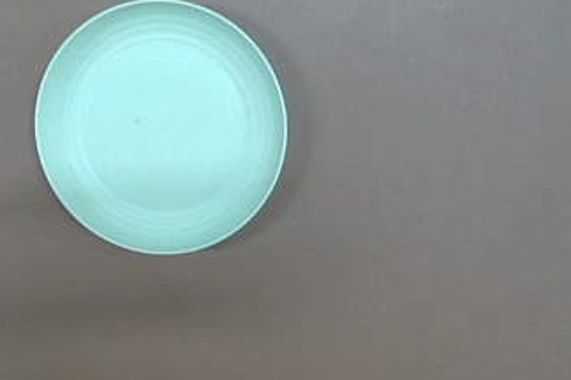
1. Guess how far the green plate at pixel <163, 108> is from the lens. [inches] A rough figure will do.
24
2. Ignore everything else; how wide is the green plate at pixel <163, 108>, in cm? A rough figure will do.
22
